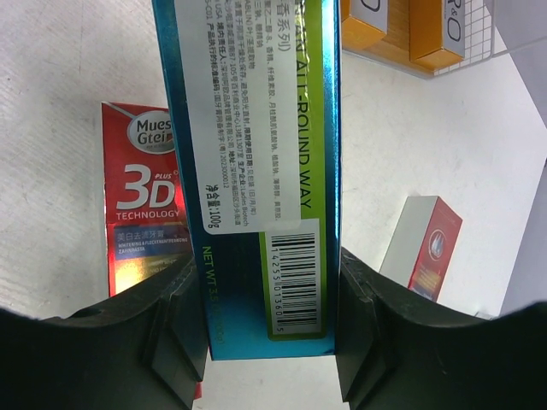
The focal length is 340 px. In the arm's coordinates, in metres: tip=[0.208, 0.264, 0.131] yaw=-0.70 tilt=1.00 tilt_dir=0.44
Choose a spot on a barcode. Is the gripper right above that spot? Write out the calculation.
Barcode: at (295, 282)
Going straight down, the gripper lands at: (193, 231)
Gap right in the image: about -0.013 m, ignoring height (the point only appears right of the landing spot because of the viewpoint)
Gap up in the image: about -0.007 m
Image right, in the arm's axes = (cos(yaw), sin(yaw)) = (cos(-0.70), sin(-0.70)) = (0.765, -0.644)
Image up, in the arm's axes = (-sin(yaw), cos(yaw)) = (0.644, 0.765)
Move = gap right * image right + gap up * image up = -0.013 * (0.765, -0.644) + (-0.007) * (0.644, 0.765) = (-0.014, 0.003) m
New position = tip + move = (0.208, 0.264) + (-0.014, 0.003) = (0.194, 0.267) m
Distance to move = sqrt((-0.014)^2 + 0.003^2) = 0.014 m
Lined up (within 0.02 m)? 0.014 < 0.02, so yes
